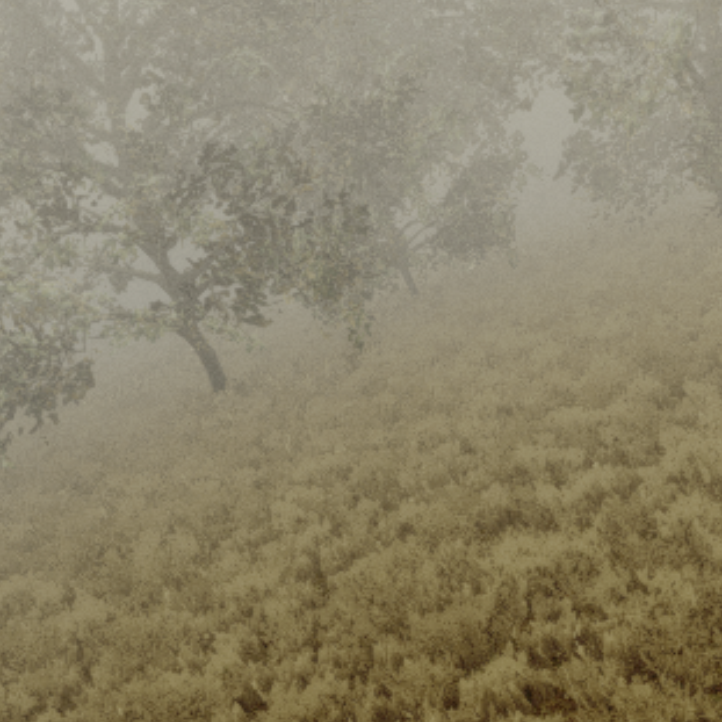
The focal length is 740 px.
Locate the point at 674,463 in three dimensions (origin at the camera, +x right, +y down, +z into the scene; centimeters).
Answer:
(314, 102, 707)

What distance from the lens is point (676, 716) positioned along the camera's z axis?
172 inches

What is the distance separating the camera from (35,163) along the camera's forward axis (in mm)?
14839

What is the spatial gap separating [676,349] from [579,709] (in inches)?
296

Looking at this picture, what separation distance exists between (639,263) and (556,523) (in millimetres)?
11713

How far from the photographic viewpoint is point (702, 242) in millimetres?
18278

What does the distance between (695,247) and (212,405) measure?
12.9 meters

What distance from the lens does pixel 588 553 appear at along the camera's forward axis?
20.4ft

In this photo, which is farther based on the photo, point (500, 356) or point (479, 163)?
point (479, 163)

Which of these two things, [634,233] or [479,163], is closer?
[634,233]

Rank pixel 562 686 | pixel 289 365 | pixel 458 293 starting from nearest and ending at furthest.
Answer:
pixel 562 686
pixel 289 365
pixel 458 293

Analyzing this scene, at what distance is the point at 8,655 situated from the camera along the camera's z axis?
816 cm

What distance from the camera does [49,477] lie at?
54.5 feet

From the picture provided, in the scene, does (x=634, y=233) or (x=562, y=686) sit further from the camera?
(x=634, y=233)

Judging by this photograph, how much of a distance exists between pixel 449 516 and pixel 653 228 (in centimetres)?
1681

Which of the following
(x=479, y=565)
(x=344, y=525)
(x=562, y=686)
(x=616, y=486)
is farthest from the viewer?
(x=344, y=525)

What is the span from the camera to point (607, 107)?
14.9 m

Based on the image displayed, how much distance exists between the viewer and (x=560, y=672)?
511 centimetres

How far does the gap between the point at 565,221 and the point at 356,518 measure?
29.2 m

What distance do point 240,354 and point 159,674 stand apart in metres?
18.6

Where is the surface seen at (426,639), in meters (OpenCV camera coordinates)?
(0.57, 2.30, 6.09)

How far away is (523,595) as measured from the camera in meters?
6.37

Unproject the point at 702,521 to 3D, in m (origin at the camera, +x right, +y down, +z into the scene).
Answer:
(3.04, 1.42, 6.28)
